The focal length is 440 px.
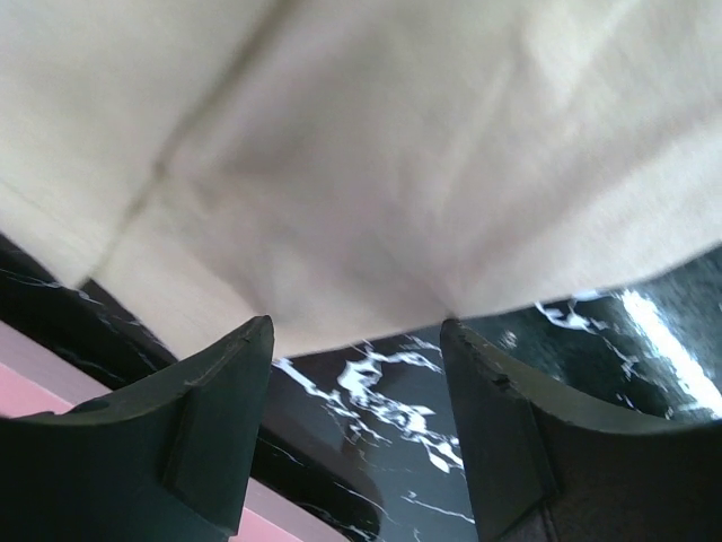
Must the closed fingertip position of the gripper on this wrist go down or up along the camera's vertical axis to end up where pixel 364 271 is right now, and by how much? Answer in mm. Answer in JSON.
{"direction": "up", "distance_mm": 20}

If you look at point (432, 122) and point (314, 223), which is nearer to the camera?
point (432, 122)

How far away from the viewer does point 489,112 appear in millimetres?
107

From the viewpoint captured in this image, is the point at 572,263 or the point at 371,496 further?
the point at 371,496

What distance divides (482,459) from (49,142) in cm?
16.3

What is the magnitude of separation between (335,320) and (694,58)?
0.12 metres

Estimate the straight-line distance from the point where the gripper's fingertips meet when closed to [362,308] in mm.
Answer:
12

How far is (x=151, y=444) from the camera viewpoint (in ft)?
0.21

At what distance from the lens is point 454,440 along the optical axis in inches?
7.83

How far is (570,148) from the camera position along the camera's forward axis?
0.11 meters

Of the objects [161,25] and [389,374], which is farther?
[389,374]

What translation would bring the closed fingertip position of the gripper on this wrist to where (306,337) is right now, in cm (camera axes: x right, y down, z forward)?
(-2.0, 0.5, 2.6)

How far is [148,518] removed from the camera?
6.8cm

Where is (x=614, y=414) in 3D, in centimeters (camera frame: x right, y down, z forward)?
(4.2, 2.4, 7.3)

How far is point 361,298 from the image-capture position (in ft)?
0.51

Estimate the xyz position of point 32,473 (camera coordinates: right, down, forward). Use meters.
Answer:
(-0.035, 0.021, 0.046)

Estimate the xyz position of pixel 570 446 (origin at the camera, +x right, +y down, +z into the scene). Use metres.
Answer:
(0.030, 0.025, 0.063)

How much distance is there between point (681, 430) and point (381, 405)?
0.16 m

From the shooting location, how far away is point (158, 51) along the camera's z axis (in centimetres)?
11.6

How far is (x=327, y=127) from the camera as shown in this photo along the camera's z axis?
0.12 meters

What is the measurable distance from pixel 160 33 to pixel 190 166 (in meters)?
0.04

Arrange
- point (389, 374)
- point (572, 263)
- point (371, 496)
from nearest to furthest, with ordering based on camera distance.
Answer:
1. point (572, 263)
2. point (389, 374)
3. point (371, 496)

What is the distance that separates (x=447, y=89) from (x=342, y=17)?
3.0 cm

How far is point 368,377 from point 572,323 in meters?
0.08

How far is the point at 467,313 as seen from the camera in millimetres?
149

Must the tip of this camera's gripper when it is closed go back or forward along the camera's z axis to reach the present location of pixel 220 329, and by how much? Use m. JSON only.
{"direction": "forward", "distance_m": 0.033}

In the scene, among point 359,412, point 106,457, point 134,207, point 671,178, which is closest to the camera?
point 106,457
